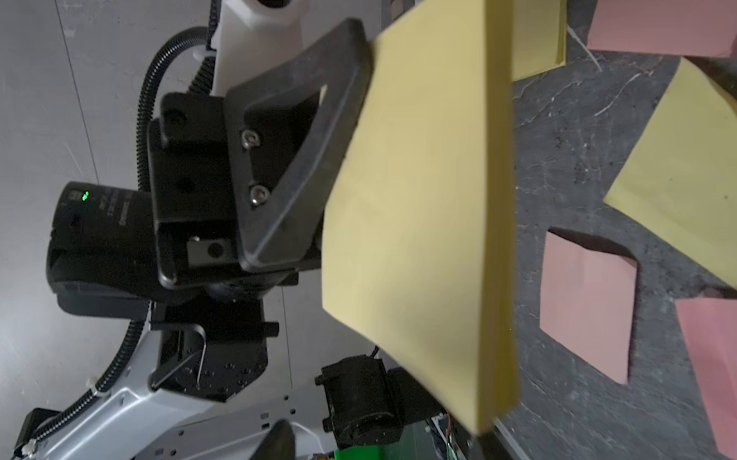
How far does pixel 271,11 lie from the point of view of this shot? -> It's 6.4 inches away.
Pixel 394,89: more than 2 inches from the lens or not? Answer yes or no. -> yes
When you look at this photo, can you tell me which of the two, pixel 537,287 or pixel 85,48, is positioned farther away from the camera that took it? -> Farther: pixel 85,48
